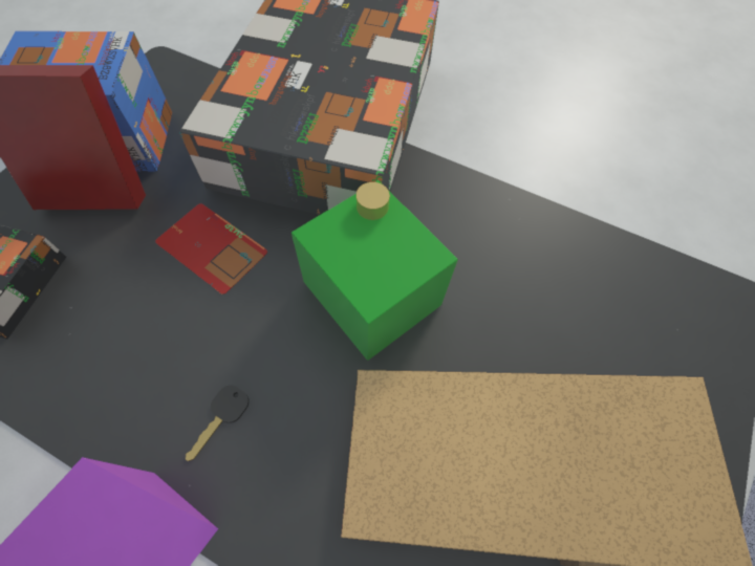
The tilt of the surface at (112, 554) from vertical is 34 degrees.
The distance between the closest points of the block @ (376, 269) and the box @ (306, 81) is 8 mm.
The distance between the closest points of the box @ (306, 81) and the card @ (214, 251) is 17 mm.
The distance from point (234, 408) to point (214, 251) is 141 mm.
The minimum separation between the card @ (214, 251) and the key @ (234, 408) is 79 mm.
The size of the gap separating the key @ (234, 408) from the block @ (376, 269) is 87 mm.
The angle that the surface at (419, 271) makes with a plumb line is 90 degrees.
